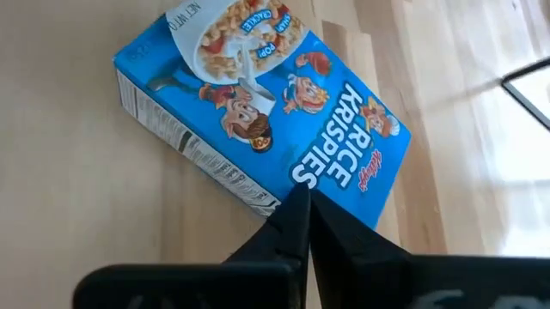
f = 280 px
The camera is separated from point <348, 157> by 12.0 centimetres.
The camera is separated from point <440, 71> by 23.4 centimetres.
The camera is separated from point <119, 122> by 12.1 centimetres.
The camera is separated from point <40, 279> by 9.9 centimetres.
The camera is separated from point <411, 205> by 18.5 centimetres.
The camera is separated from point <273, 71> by 11.4 centimetres.
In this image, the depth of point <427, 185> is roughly 19.7 centimetres.
